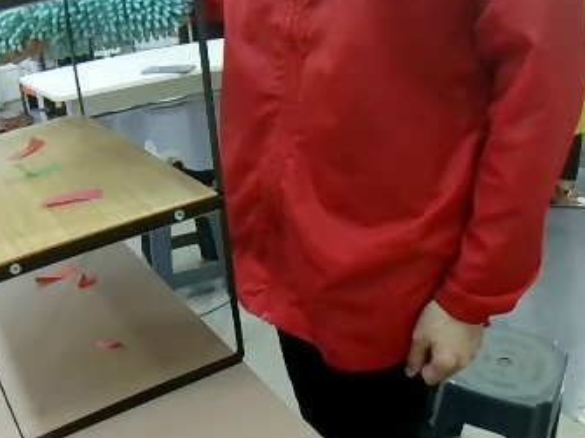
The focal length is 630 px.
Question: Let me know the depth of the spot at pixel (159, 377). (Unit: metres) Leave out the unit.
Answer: 0.543

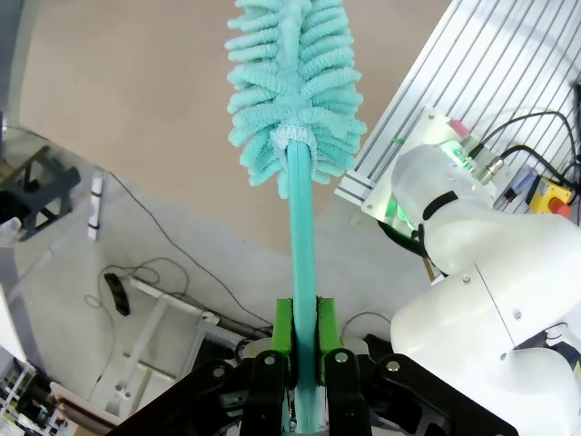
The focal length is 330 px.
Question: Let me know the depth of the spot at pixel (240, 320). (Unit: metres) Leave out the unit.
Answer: 1.917

